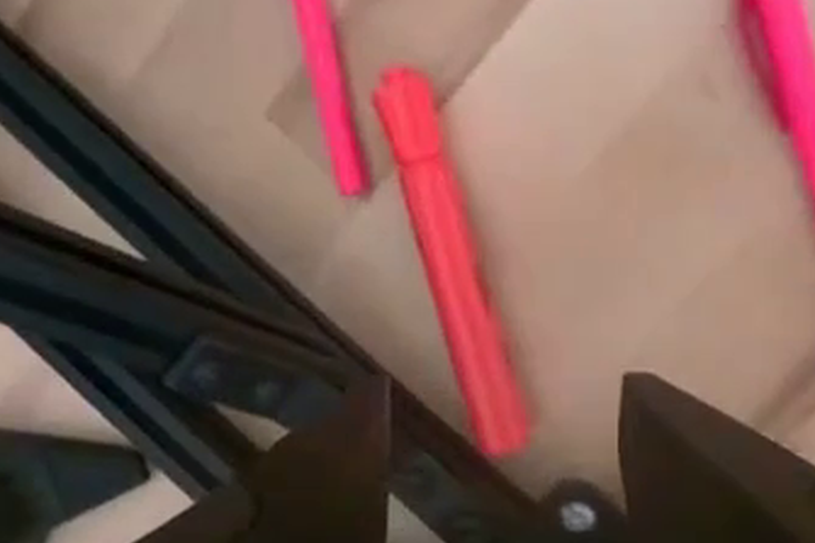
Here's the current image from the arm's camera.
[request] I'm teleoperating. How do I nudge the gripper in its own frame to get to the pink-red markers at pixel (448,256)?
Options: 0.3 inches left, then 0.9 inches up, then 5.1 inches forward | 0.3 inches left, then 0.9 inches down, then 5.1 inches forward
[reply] 0.3 inches left, then 0.9 inches down, then 5.1 inches forward
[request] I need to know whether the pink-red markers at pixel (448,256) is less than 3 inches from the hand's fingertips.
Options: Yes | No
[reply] No
